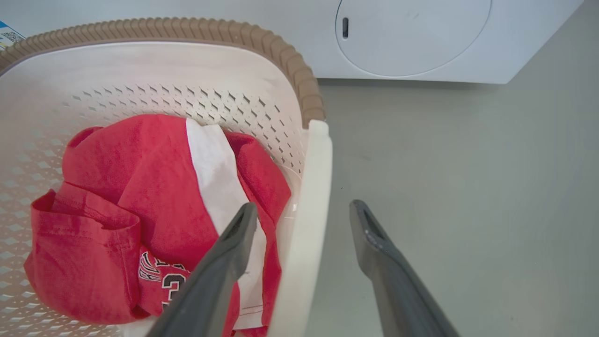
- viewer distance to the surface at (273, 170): 20.9 cm
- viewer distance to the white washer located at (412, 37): 19.8 cm
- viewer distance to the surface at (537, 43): 17.3 cm
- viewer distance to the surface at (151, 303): 17.8 cm
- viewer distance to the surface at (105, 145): 19.5 cm
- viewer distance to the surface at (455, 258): 20.1 cm
